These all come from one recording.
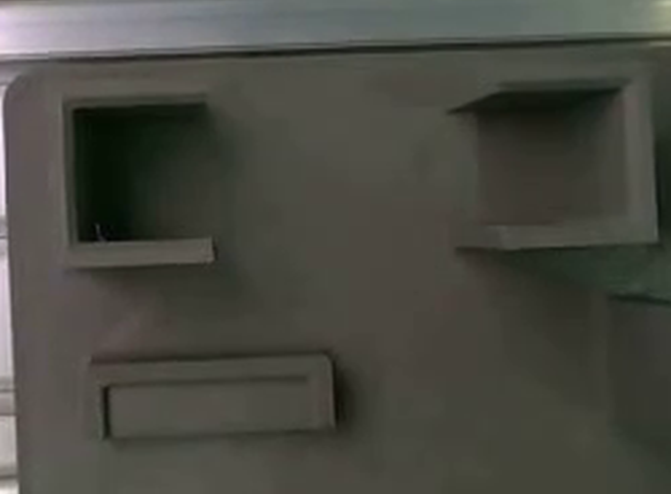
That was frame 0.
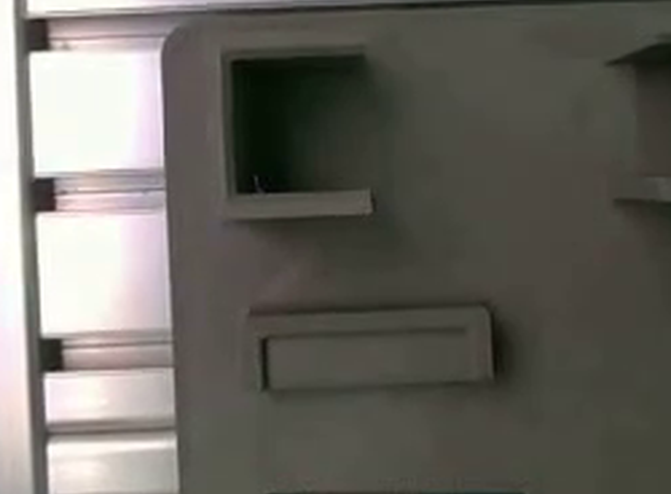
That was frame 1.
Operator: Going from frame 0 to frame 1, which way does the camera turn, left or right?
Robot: Left.
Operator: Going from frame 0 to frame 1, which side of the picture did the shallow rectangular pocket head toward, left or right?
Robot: Right.
